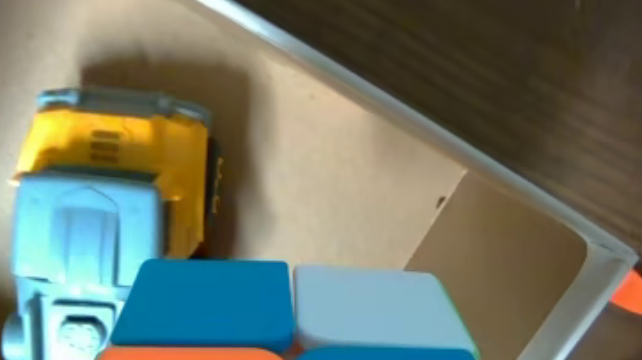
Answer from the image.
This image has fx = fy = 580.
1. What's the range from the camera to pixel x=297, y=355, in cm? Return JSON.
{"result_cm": 8.0}
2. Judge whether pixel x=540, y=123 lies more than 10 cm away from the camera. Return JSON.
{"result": true}
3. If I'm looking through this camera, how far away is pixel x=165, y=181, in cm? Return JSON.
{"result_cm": 16.2}
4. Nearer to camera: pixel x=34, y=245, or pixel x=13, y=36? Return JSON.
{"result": "pixel x=34, y=245"}
